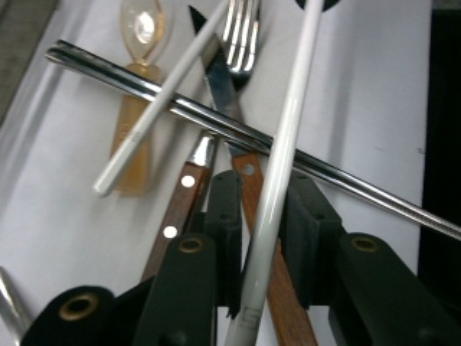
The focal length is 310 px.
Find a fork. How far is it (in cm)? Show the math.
Location: (238, 36)
Opposite edges: (222, 41), (256, 46)
Span in pixels = sqrt((256 - 222)**2 + (46 - 41)**2) = 34 px
Actual span ~ 2.1 cm
Depth = focal length * actual span / span in pixels = 310 * 2.1 / 34 = 19.1 cm
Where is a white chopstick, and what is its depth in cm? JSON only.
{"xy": [285, 136], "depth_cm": 9.3}
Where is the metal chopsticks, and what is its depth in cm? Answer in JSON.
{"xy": [231, 126], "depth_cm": 16.2}
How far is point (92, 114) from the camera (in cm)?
19.0
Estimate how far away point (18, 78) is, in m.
0.20
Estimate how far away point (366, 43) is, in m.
0.18
